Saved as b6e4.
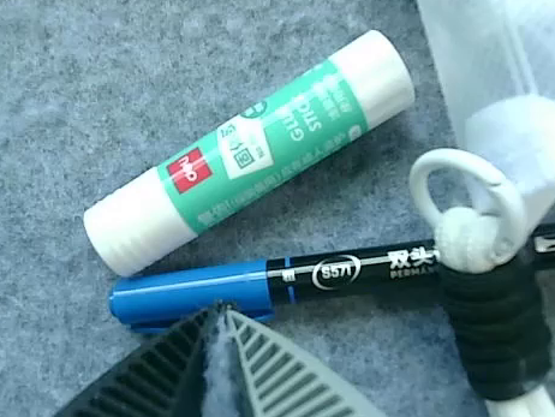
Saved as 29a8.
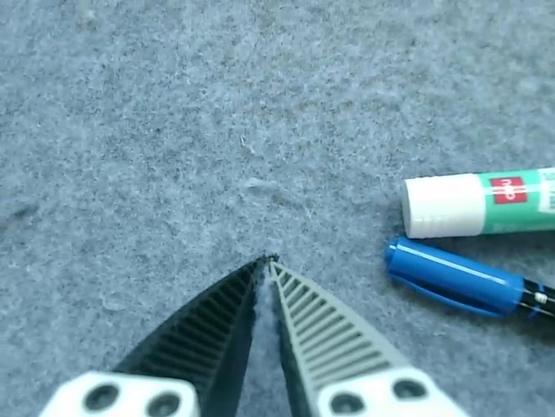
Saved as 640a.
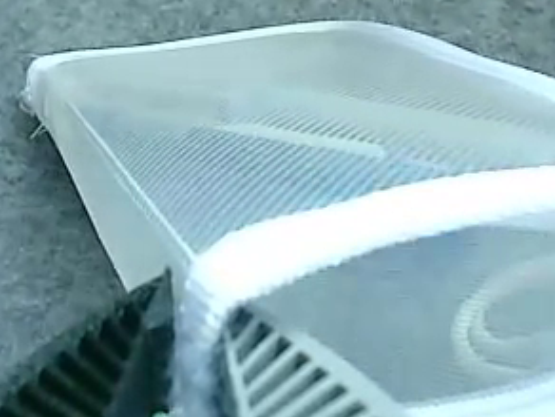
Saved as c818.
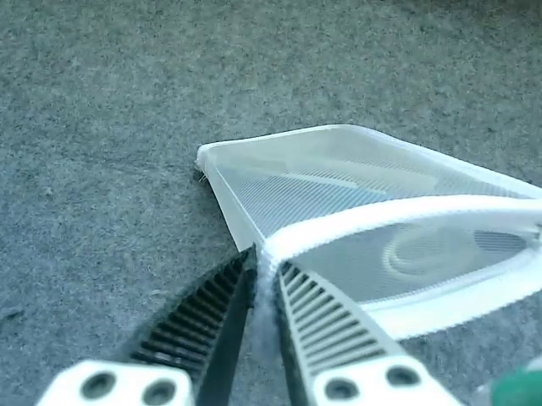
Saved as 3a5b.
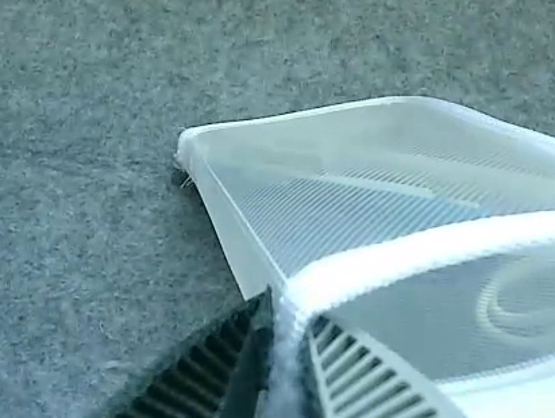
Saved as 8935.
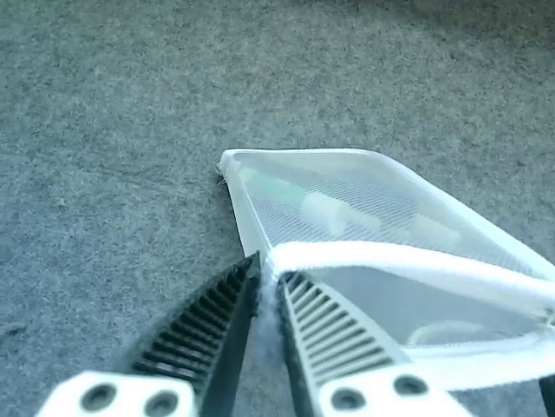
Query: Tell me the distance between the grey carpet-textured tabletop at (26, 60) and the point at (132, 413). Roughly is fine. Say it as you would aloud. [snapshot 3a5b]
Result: twenty-eight centimetres
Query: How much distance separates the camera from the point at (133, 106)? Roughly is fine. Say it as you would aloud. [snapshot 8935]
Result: thirty-two centimetres
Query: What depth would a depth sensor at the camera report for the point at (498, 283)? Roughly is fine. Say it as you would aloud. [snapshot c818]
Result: thirteen centimetres
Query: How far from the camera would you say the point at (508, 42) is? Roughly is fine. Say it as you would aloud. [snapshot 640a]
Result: thirty-three centimetres
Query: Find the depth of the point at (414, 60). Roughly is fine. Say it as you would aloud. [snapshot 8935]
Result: thirty-four centimetres
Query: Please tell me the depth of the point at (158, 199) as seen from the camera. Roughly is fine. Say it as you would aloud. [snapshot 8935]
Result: thirty centimetres
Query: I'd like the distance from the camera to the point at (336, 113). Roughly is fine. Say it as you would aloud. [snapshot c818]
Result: thirty-two centimetres
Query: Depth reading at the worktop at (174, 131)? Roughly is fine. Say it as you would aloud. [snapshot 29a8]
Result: sixteen centimetres
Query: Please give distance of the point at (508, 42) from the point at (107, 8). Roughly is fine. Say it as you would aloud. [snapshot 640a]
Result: fifteen centimetres
